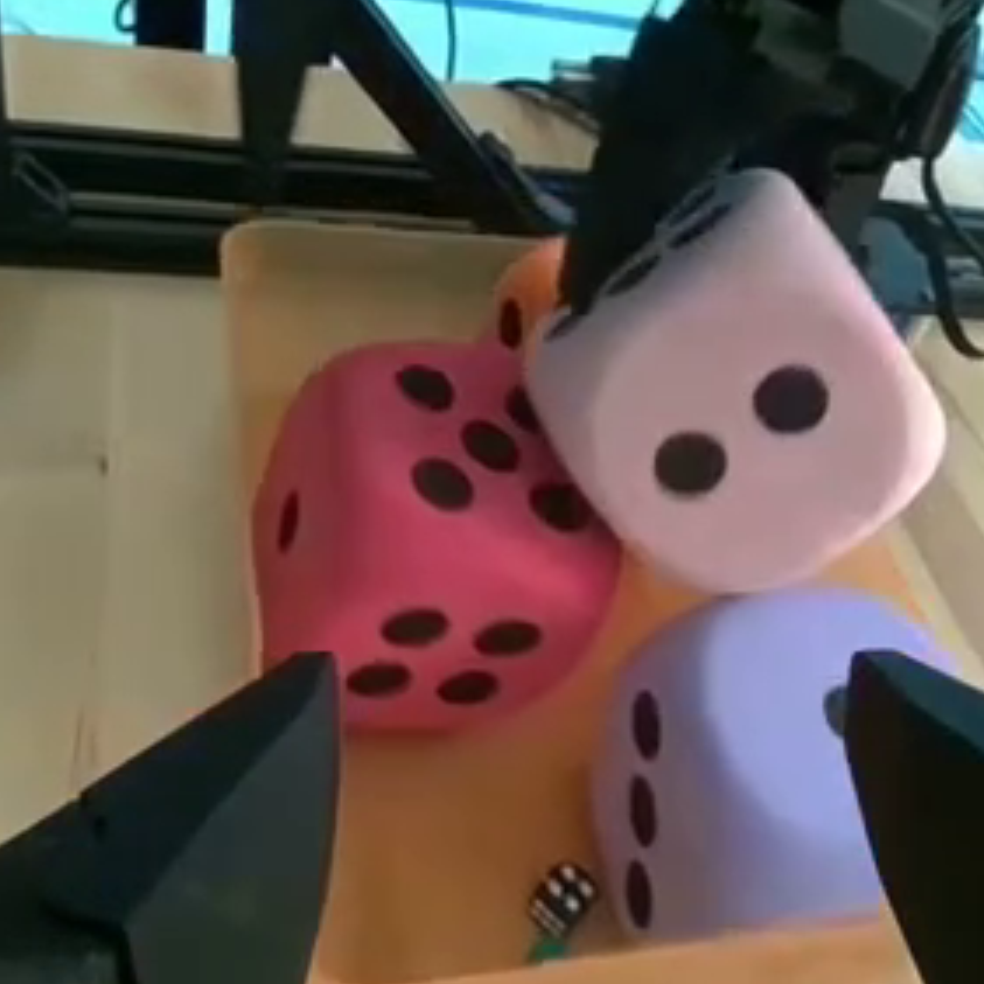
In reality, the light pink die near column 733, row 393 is 8 cm wide.
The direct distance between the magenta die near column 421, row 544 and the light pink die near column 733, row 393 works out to 8 cm.
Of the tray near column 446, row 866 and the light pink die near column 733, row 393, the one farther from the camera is the tray.
